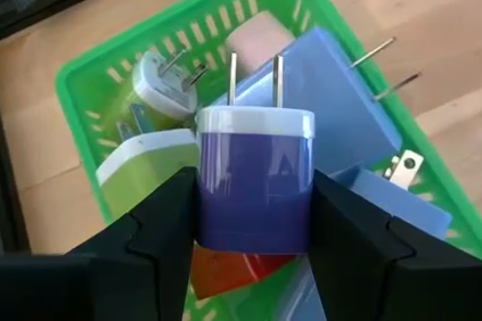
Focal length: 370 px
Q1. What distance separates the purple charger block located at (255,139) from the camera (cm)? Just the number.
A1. 8.7

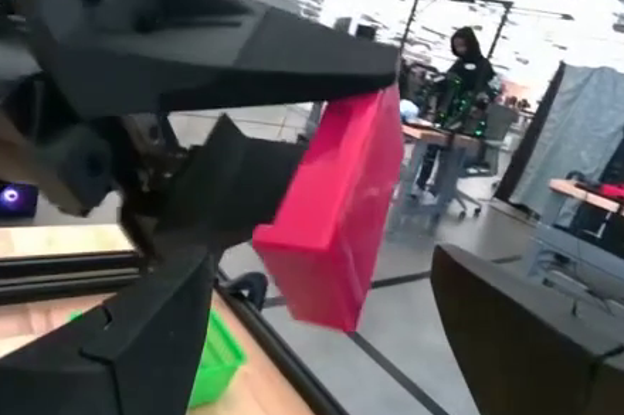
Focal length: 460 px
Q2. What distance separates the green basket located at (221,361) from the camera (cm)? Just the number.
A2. 48.1

